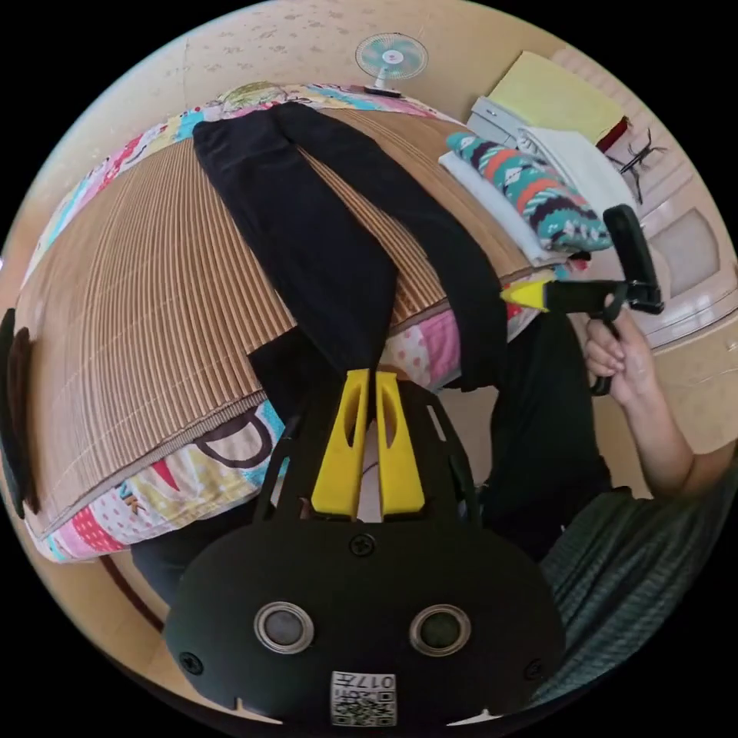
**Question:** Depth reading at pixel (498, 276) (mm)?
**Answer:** About 330 millimeters.

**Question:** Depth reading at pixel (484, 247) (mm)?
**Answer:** About 343 millimeters.

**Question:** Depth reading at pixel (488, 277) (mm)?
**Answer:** About 304 millimeters.

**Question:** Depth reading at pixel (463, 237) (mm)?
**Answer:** About 315 millimeters.

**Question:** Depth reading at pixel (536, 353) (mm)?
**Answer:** About 410 millimeters.

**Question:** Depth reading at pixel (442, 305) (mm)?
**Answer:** About 278 millimeters.

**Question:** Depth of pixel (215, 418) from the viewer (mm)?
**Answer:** About 185 millimeters.

